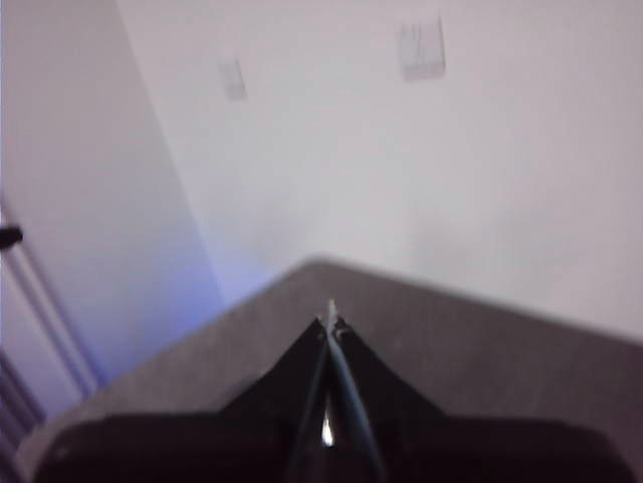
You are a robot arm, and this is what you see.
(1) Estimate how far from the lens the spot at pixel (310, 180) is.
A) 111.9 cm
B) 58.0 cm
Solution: A)
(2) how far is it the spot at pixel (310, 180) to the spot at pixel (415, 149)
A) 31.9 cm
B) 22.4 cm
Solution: A)
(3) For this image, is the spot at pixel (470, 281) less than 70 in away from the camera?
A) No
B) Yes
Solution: B)
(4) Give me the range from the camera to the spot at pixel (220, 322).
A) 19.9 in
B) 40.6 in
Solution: B)
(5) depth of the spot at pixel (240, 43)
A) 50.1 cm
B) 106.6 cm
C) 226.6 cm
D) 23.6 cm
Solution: B)
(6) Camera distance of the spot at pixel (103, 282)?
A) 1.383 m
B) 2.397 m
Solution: A)
